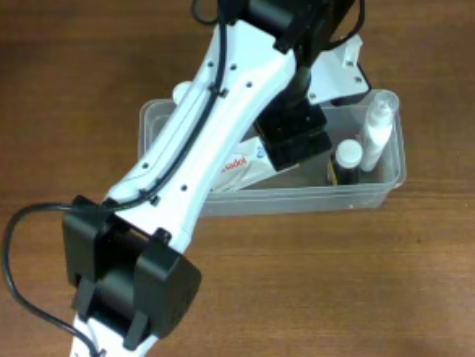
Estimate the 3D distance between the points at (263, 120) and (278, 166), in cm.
4.7
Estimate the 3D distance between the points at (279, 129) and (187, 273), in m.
0.223
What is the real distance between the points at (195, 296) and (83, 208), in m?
0.135
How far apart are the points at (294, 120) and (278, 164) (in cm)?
4.6
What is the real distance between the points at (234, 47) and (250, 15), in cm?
2.9
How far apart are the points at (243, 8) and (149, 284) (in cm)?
21.7
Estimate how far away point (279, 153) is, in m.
0.738
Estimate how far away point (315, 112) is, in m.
0.731
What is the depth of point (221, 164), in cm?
56.4
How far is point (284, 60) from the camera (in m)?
0.555
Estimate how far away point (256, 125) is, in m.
0.733
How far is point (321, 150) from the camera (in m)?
0.747
